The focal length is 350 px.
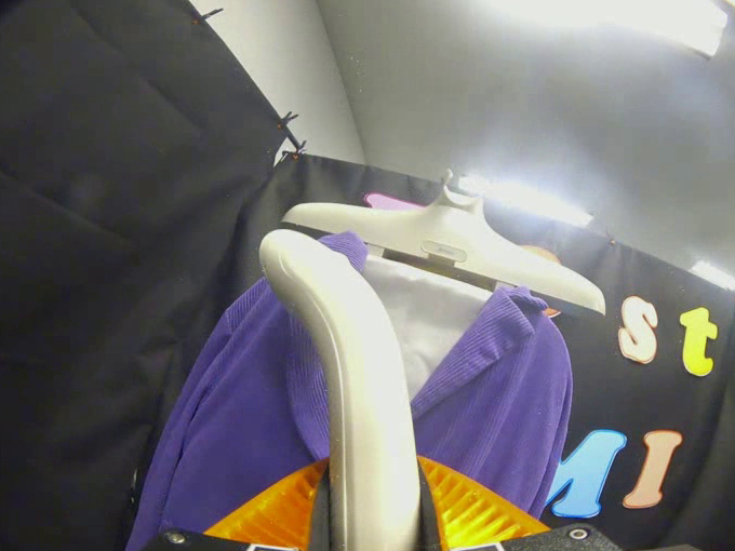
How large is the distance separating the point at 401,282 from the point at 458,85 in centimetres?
262.8

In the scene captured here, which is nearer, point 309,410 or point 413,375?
point 309,410

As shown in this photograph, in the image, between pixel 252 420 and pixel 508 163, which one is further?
pixel 508 163

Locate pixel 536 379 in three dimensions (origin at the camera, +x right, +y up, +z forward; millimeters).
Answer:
(144, -99, 265)

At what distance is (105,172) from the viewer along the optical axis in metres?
0.559

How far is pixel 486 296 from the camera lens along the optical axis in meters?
0.316

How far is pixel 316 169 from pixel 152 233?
1.937 ft

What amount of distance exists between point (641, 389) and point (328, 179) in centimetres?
118.6

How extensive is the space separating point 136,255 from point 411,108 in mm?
2708

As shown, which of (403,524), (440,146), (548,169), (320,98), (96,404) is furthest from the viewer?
(440,146)

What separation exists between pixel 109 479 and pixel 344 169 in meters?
1.230

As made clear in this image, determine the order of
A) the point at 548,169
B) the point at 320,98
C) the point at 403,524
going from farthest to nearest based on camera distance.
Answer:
the point at 548,169 > the point at 320,98 > the point at 403,524

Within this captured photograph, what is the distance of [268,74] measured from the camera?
157.6 cm

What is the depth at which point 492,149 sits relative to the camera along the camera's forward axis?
2.771 m

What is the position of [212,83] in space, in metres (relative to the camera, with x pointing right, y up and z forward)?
(-0.442, 0.646, 0.808)

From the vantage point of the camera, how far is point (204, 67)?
0.754 metres

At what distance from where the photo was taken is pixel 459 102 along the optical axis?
2.417 meters

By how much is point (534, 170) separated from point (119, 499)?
346.9cm

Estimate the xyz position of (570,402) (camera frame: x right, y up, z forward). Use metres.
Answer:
(0.191, -0.132, 0.273)

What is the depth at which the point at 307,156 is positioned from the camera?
3.824 ft

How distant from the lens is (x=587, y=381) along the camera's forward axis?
2.469 ft

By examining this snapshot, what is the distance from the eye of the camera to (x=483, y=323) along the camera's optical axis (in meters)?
0.282

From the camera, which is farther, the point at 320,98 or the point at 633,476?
the point at 320,98
